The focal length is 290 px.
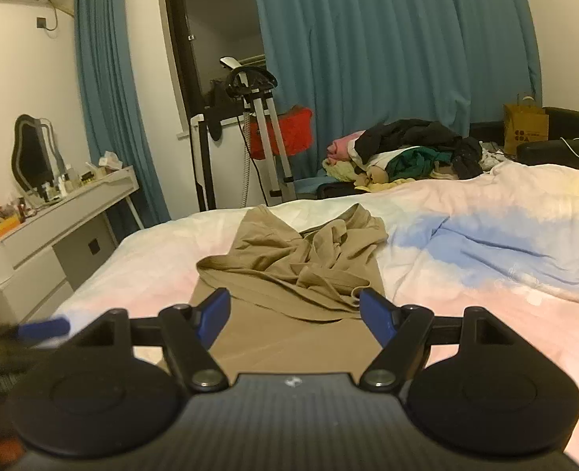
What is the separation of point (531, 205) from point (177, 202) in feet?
6.515

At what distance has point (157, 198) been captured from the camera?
188.4 cm

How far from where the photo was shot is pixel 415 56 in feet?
4.329

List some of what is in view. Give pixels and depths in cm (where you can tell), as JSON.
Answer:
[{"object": "exercise machine", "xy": [264, 135], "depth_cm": 113.3}, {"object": "white dresser", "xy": [52, 231], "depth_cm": 103.6}, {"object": "tan garment", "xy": [293, 270]}]

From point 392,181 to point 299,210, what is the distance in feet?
2.330

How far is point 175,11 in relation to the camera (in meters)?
1.474

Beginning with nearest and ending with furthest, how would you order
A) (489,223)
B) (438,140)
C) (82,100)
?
(489,223) → (438,140) → (82,100)

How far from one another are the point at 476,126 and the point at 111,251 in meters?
2.574

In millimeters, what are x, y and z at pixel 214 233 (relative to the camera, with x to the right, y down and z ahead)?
(-172, -3, 658)

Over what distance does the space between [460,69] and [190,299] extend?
5.739 feet

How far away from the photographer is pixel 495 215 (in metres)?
0.480

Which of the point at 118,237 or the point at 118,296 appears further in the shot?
the point at 118,237

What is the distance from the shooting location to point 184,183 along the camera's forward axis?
1900 millimetres

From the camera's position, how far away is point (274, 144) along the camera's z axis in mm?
1326

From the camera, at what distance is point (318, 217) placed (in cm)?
64.4

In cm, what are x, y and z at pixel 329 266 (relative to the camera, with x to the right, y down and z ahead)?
(6.1, 4.6, 43.9)

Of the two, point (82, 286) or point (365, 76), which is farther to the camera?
point (365, 76)

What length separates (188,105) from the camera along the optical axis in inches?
69.43
